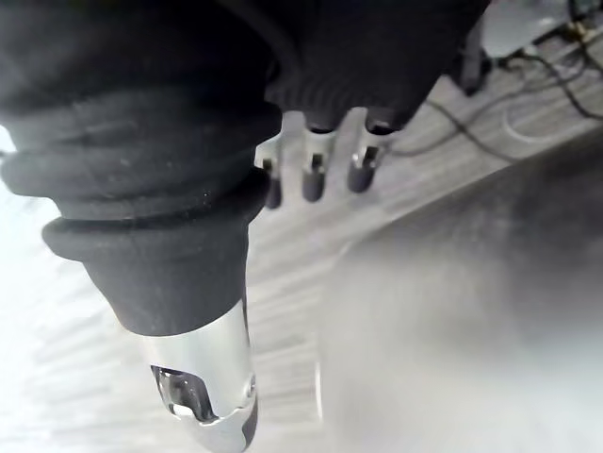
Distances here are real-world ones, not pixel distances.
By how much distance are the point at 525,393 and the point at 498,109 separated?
0.64 m

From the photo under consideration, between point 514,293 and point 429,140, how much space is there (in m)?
0.58

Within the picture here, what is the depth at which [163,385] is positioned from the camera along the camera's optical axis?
2.89 inches

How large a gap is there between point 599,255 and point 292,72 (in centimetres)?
11.9

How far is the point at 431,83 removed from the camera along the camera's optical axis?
9.5 centimetres

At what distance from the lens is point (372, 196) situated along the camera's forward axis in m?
0.60

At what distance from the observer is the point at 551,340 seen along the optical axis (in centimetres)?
10.1

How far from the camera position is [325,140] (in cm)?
16.8

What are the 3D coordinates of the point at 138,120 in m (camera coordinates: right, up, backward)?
(-0.026, 0.020, -0.048)

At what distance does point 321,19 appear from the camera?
6.6 cm

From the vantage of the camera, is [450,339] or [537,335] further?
[450,339]

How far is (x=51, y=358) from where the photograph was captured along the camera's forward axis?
3.669 ft

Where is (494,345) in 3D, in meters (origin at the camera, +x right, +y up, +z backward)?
(0.080, -0.044, -0.114)

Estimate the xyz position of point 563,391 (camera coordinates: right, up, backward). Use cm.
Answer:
(9.3, -5.3, -9.6)

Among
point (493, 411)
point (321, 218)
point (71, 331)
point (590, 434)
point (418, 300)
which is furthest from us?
point (71, 331)

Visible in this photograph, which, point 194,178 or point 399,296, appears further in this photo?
point 399,296

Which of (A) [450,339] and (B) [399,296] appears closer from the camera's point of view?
(A) [450,339]

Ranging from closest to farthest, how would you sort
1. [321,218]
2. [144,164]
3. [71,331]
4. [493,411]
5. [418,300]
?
[144,164] < [493,411] < [418,300] < [321,218] < [71,331]

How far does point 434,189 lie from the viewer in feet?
1.93

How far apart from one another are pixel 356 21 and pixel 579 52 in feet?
2.31

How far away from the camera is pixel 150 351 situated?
0.07 metres

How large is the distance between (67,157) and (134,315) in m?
0.04

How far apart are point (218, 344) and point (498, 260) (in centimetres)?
11.6
